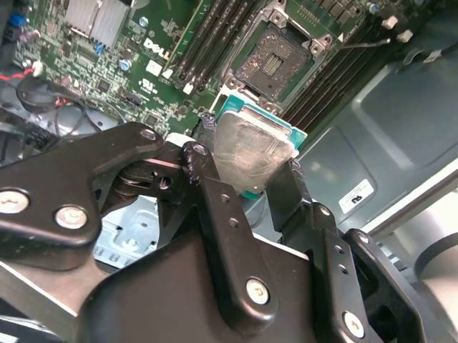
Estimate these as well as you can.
I need the width of the empty socket at [275, 61]. (Unit: centimetres) 4.7
Say which is nearer to the lens: the empty socket at [275, 61] or the cpu at [251, 143]. cpu
